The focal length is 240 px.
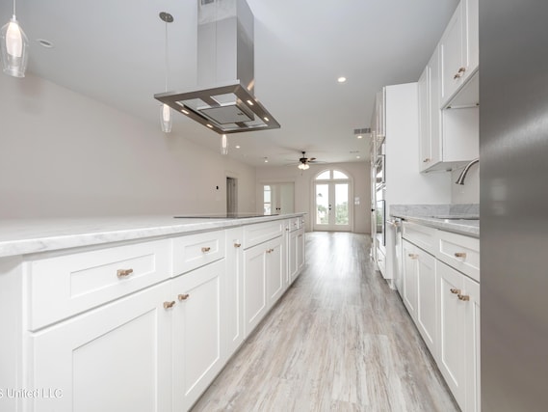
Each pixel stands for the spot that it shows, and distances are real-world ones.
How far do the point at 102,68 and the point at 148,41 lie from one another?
0.97 meters

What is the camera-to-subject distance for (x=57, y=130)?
3412 millimetres

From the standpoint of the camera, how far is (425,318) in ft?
4.80

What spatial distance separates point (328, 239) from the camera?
21.9 feet

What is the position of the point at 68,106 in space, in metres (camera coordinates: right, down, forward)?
(-2.88, -1.40, 3.54)

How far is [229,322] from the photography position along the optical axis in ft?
4.52

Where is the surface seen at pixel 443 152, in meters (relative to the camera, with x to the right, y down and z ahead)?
(1.36, -0.42, 1.82)

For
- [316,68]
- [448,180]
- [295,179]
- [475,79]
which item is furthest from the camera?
[295,179]

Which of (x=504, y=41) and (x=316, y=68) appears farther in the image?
(x=316, y=68)

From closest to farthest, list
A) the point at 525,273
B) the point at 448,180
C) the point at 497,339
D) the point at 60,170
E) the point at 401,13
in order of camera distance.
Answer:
the point at 525,273 → the point at 497,339 → the point at 401,13 → the point at 448,180 → the point at 60,170

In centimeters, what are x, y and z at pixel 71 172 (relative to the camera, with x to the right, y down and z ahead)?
(-287, -48, 357)

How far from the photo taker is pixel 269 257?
1984 millimetres

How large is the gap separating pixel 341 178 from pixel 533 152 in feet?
29.1

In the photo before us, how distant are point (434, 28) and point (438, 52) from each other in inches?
18.9

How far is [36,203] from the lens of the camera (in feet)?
10.5

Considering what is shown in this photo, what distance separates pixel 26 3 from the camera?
202cm

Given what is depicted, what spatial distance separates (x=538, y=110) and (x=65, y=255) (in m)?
1.02

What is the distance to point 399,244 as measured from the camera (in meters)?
2.24

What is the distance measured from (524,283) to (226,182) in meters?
8.03

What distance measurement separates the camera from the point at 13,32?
1.24m

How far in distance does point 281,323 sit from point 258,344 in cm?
33

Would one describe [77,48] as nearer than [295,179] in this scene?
Yes

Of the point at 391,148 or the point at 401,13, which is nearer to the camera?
the point at 401,13
